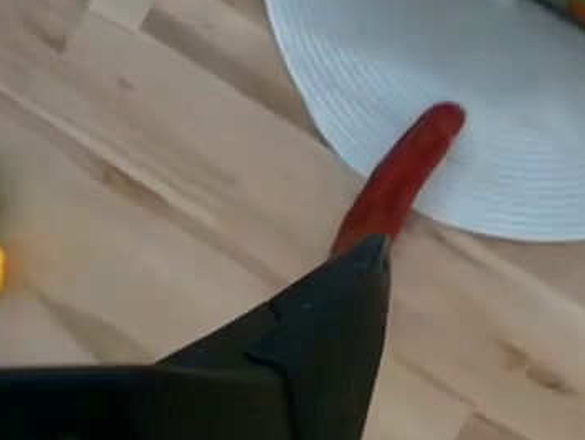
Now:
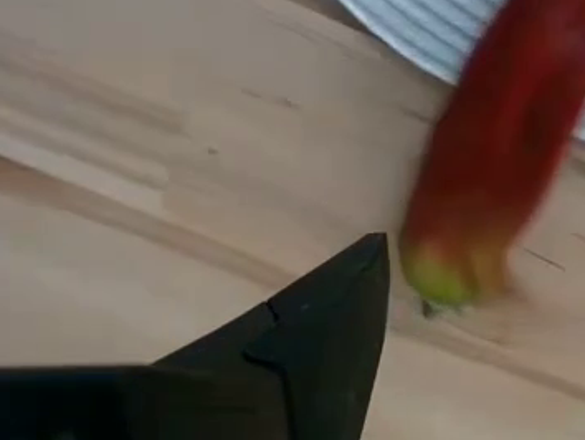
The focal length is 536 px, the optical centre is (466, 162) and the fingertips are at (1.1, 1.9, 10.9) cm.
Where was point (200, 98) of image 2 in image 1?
[248, 170]
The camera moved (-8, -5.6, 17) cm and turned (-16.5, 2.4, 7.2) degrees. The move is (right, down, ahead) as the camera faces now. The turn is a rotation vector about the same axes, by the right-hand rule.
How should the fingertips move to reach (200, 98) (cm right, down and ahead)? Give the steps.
In image 1: (248, 170)
Lens distortion: small
Corrected for the turn = (248, 170) rotated by (16.5, -2.4, -7.2) degrees = (207, 42)
Parallax in y = 42 − 98 = -56 px
Pixels from centre = 42 − 162 = -120 px
Depth = (focal length × move down − pixels from centre × move ahead) / parallax = (536 × (-5.6) − (-120) × 17) / (-56) = (-3001.6 − (-2040)) / (-56) = -961.6 / (-56) = 17.2 cm
Right of the camera = (x − centre x) × depth / focal length = (200 − 466) × 17.2 / 536 = -8.5 cm
Down from the camera = (y − centre y) × depth / focal length = (98 − 162) × 17.2 / 536 = -2.1 cm
From the fingertips = (right, down, depth) − fingertips = (-8.5, -2.1, 17.2) − (1.1, 1.9, 10.9) = (-9.6, -4.0, 6.3) cm
Would the fingertips close on that exact spot? no
